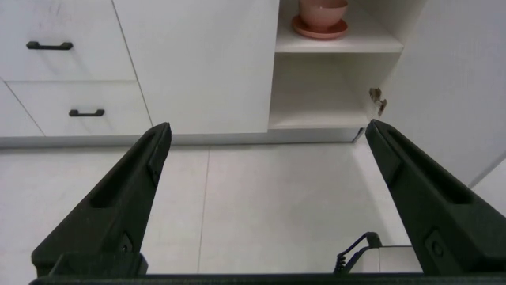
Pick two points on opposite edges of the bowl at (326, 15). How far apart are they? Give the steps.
Actual span ≈ 12.3 cm
Edges: (300, 15), (343, 15)
Span in pixels = 343 - 300 = 43 px
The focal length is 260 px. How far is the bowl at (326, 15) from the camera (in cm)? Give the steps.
Distance from the camera = focal length * actual span / span in pixels = 260 * 12.3 / 43 = 74.4 cm
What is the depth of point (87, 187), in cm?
86.2
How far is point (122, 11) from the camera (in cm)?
61.7
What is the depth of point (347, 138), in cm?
103.5
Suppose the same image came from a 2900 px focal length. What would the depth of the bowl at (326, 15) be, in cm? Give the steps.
Distance from the camera = focal length * actual span / span in pixels = 2900 * 12.3 / 43 = 829.5 cm
